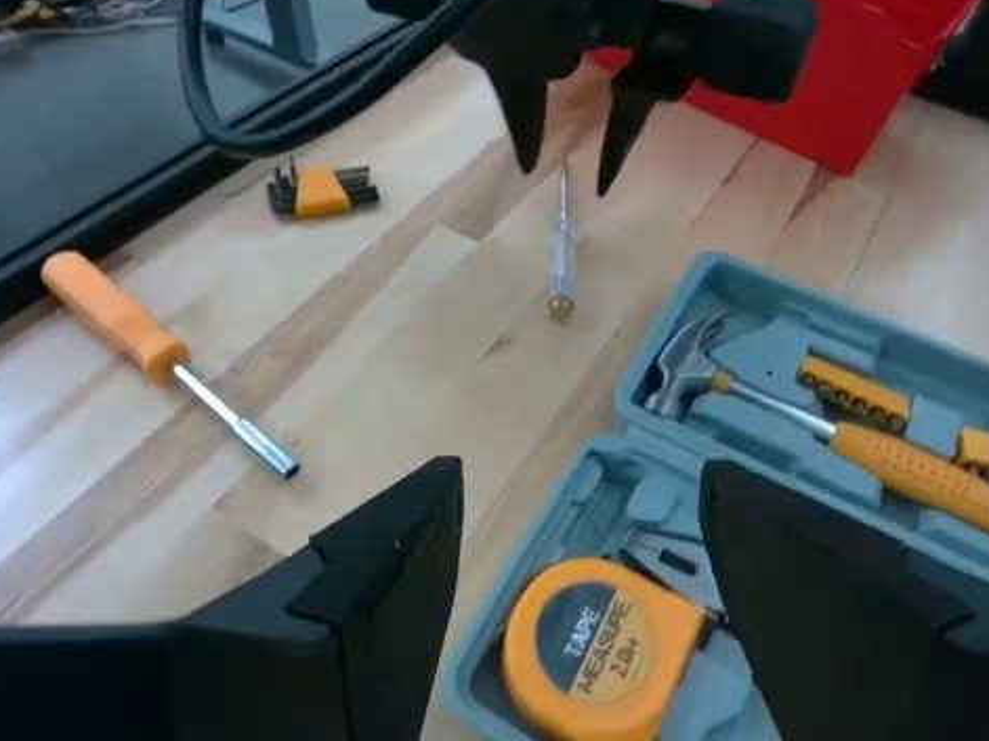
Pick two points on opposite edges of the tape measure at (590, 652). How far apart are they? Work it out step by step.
Actual size ≈ 5.7 cm
Edges: (512, 616), (674, 690)
Size in pixels = √((674 − 512)² + (690 − 616)²) = 178 px
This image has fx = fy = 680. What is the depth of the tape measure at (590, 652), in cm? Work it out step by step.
Depth = focal length × actual size / size in pixels = 680 × 5.7 / 178 = 21.8 cm
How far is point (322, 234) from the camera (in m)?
0.374
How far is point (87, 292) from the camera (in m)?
0.310
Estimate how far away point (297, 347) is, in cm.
32.5
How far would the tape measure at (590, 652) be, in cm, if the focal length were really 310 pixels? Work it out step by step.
Depth = focal length × actual size / size in pixels = 310 × 5.7 / 178 = 9.9 cm
